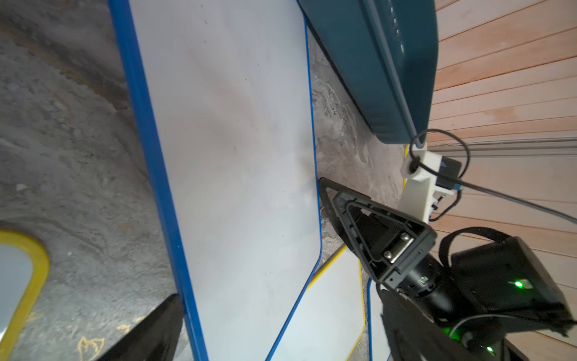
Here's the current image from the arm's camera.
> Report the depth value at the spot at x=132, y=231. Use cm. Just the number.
14.0
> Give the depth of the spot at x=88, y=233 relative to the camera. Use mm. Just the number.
125
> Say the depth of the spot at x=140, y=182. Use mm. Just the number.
140
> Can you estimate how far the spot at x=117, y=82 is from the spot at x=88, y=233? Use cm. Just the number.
9.0
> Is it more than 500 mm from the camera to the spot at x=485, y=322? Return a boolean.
false
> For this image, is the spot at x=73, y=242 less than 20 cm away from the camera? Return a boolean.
true
